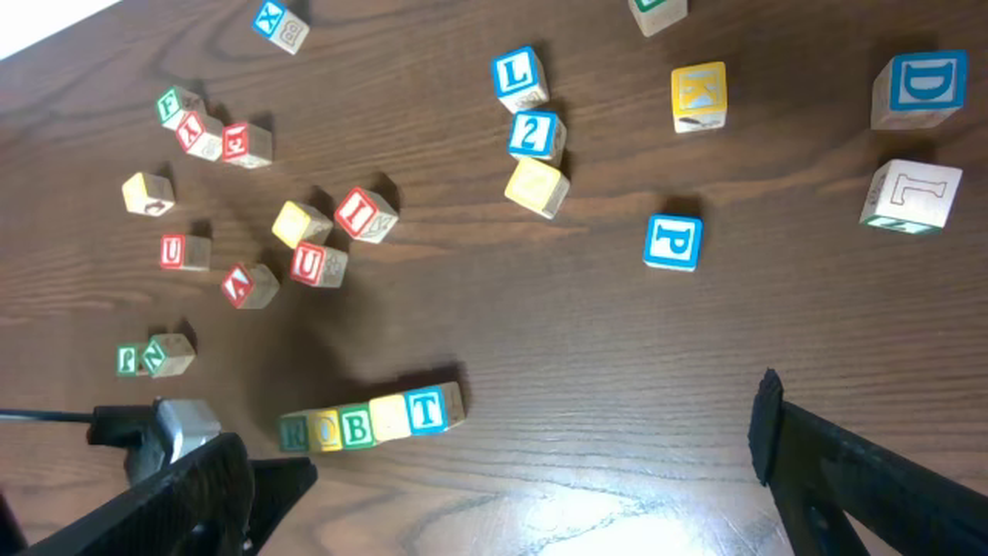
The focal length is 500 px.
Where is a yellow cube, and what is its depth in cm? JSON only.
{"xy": [698, 79], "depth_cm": 29.7}
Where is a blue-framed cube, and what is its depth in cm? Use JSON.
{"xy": [673, 240], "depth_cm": 29.7}
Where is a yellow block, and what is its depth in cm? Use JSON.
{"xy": [389, 410], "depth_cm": 36.1}
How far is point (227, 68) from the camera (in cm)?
49.2
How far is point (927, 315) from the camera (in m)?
0.273
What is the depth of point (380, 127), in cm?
41.8
